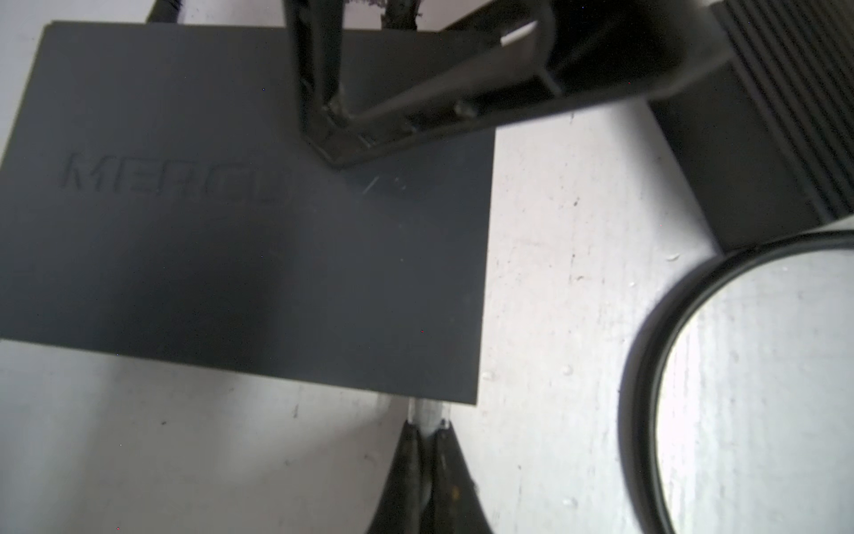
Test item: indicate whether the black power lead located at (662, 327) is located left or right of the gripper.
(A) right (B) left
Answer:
A
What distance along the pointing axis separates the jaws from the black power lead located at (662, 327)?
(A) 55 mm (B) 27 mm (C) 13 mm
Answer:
C
